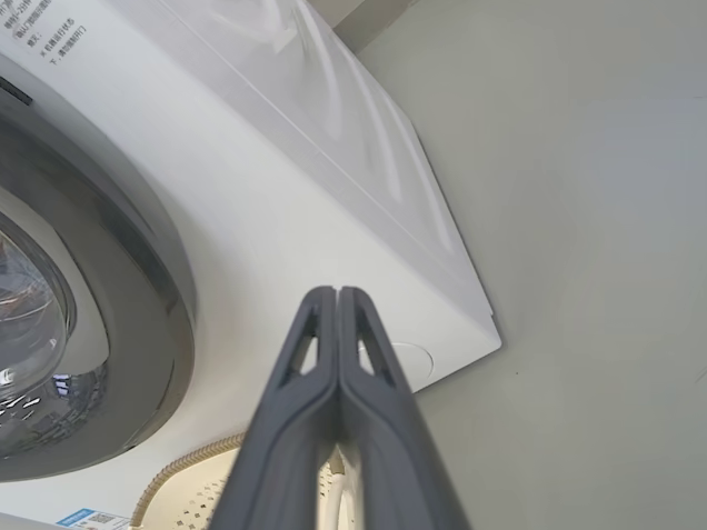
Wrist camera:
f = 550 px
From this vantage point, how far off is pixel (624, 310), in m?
Estimated at 0.476 m.
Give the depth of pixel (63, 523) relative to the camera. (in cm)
It's roughly 66.5 cm from the lens.
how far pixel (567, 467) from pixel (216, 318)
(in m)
Roughly 0.302 m.
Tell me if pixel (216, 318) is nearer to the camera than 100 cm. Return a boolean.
True
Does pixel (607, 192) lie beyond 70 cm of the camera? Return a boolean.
False
